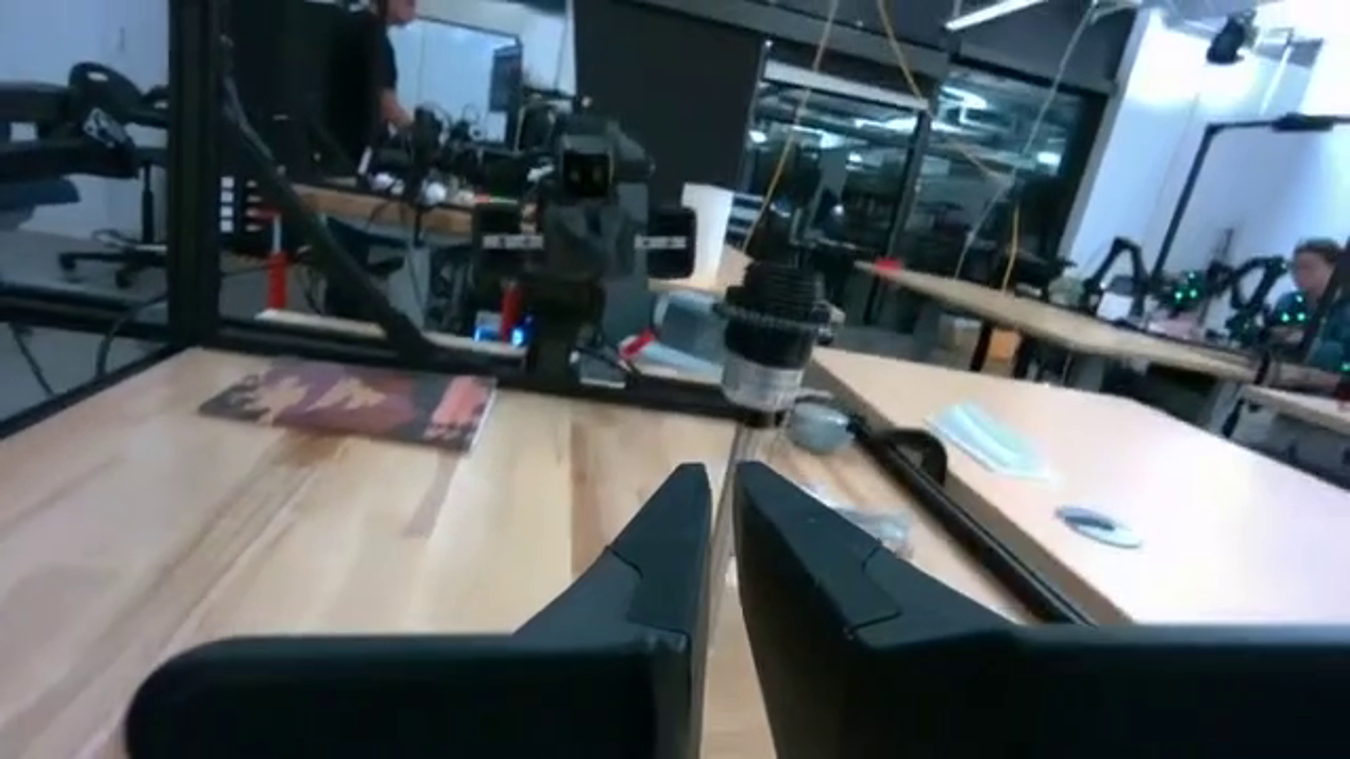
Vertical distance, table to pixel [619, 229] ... 0.193 metres
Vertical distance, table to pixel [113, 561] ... 0.000 metres
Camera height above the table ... 0.241 metres
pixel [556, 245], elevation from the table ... 0.171 metres
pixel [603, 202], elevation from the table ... 0.209 metres
